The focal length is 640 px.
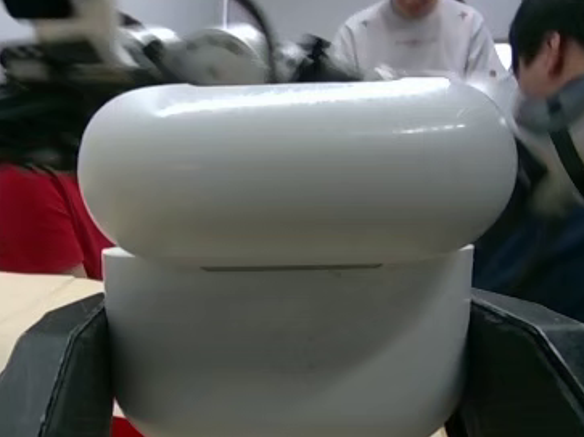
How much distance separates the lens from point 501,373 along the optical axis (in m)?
0.083

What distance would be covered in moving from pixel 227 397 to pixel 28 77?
24.5 cm

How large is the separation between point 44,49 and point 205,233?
0.240 m

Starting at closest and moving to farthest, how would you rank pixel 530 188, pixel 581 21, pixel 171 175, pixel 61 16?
1. pixel 171 175
2. pixel 61 16
3. pixel 530 188
4. pixel 581 21

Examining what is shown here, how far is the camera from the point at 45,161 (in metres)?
0.303

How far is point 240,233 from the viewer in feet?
0.252

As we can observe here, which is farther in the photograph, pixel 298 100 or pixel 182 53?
pixel 182 53

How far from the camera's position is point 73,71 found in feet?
0.935

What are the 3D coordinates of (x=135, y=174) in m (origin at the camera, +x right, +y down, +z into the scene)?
(-0.019, -0.005, 0.074)

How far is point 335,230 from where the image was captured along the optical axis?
0.253ft

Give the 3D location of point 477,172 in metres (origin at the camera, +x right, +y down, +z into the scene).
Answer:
(0.021, -0.005, 0.077)

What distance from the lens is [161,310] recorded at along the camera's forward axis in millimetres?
85

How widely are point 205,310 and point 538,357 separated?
0.134ft

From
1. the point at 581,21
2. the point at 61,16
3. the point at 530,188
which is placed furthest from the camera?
the point at 581,21

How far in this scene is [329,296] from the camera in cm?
8.5

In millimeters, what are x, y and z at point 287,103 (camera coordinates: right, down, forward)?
(-1, -14, 78)

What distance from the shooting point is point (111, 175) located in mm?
75

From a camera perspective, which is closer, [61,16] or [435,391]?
[435,391]

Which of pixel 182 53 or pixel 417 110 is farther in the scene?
pixel 182 53

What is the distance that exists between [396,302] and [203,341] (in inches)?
1.03

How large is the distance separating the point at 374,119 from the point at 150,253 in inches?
1.25

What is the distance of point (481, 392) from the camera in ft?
0.287

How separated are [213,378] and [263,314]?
1.1 cm
